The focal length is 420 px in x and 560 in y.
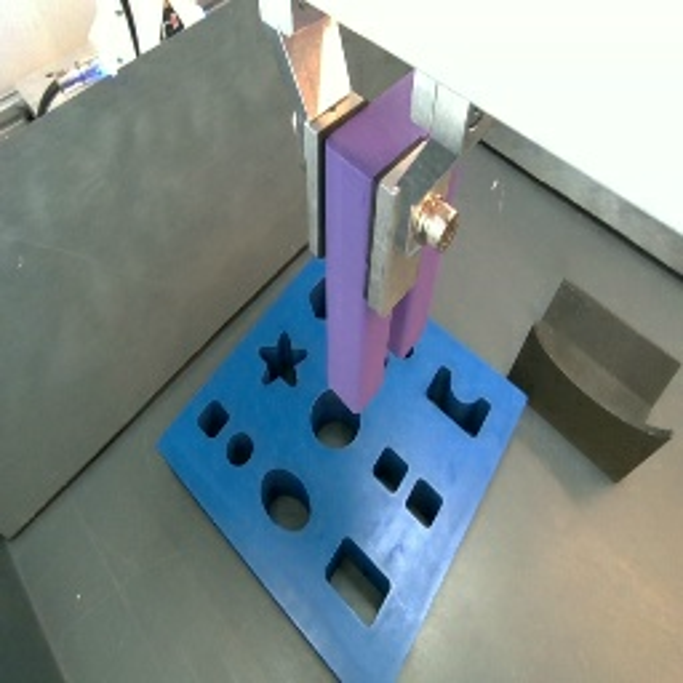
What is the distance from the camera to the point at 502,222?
0.53m

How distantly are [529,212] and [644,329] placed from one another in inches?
6.52

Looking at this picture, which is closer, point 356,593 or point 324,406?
point 356,593

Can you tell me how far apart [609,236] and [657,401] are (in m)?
0.17

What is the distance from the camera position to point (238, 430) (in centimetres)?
35.5

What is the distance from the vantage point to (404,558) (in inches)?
12.22

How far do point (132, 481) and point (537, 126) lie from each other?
40.9 cm

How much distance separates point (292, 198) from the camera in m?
0.48

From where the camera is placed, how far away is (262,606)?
1.129 feet

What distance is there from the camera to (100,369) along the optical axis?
368 mm

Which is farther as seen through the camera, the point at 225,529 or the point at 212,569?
the point at 212,569

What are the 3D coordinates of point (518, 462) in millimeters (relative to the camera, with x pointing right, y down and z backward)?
(175, 84, -393)

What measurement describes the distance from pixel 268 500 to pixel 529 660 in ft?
0.76

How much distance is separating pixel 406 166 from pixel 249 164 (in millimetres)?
332

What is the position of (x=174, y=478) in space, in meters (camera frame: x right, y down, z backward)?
(-0.149, 0.095, -0.391)

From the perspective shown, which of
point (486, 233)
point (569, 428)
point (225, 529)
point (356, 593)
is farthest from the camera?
point (486, 233)

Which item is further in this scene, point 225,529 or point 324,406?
point 324,406

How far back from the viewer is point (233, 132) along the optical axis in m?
0.39

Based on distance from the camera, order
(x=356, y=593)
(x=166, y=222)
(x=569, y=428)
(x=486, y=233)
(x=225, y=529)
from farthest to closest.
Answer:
(x=486, y=233) > (x=569, y=428) > (x=166, y=222) > (x=356, y=593) > (x=225, y=529)

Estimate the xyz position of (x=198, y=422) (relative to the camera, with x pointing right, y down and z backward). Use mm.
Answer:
(-117, 51, -362)

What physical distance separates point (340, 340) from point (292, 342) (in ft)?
0.73

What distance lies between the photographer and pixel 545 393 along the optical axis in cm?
39.3

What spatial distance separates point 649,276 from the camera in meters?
0.49
